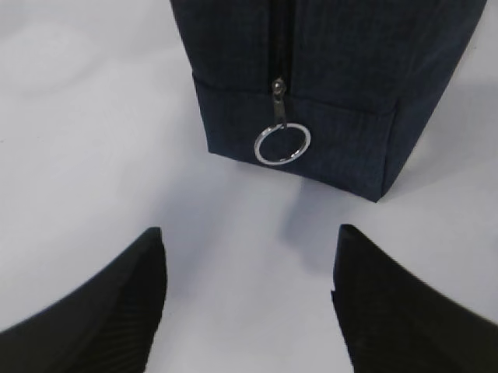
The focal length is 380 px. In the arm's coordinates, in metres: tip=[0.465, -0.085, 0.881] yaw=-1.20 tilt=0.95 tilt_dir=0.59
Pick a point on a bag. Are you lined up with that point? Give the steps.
Bag: pixel (350, 74)
Going straight down, the gripper lands at: (301, 307)
Error right in the picture: about 0.041 m
Error up in the picture: about 0.071 m
Picture right, in the arm's axes = (cos(yaw), sin(yaw)) = (cos(-1.20), sin(-1.20)) = (0.362, -0.932)
Picture up, in the arm's axes = (-sin(yaw), cos(yaw)) = (0.932, 0.362)
Move = error right * picture right + error up * picture up = 0.041 * (0.362, -0.932) + 0.071 * (0.932, 0.362) = (0.081, -0.013) m
Goal = tip + move = (0.465, -0.085) + (0.081, -0.013) = (0.546, -0.098) m
Length of the move = sqrt(0.081^2 + (-0.013)^2) = 0.082 m
Lined up (within 0.02 m)? 0.082 >= 0.02, so no
